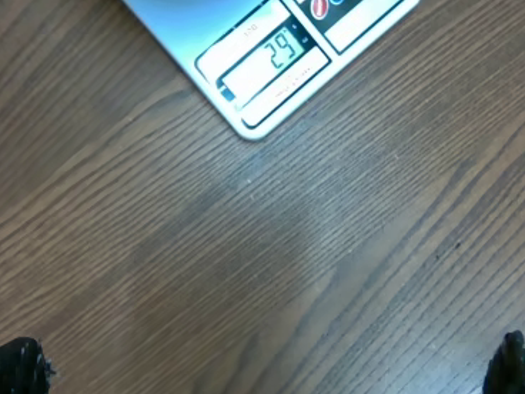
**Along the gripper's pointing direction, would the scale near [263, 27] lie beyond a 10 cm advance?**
Yep.

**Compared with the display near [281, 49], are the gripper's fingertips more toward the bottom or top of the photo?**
The gripper's fingertips are nearer the bottom of the photo than the display near [281, 49].

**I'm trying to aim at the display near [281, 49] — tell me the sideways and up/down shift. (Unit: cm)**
Roughly 0.5 cm right and 3.0 cm up.

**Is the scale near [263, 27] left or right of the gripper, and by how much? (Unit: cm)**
Roughly 0.6 cm left for the scale near [263, 27].

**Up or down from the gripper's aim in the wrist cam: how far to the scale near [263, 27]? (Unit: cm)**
Estimate: 4.2 cm up.

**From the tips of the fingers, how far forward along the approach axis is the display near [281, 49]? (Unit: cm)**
Close to 22.9 cm.

